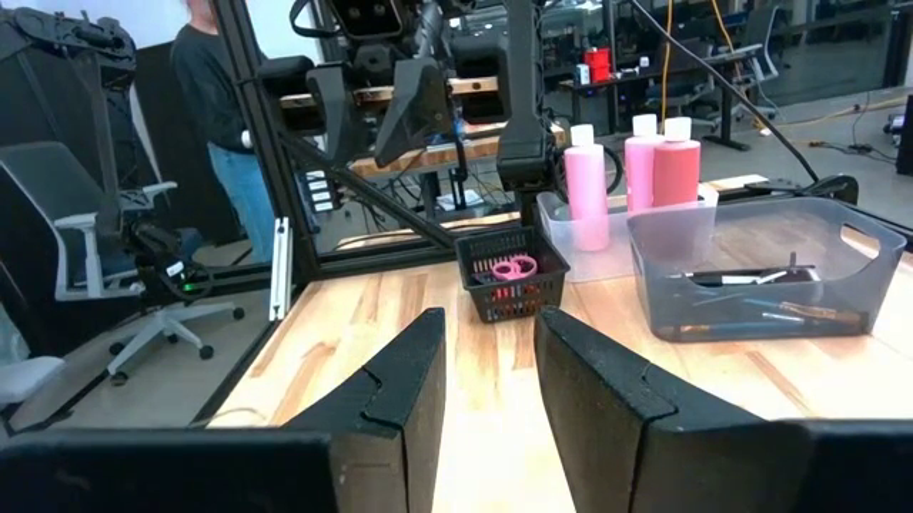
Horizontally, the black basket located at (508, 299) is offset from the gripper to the right.
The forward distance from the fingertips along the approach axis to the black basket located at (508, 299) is 35.0 cm.
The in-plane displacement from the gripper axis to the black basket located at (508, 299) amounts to 4.6 cm to the right and 16.1 cm down.
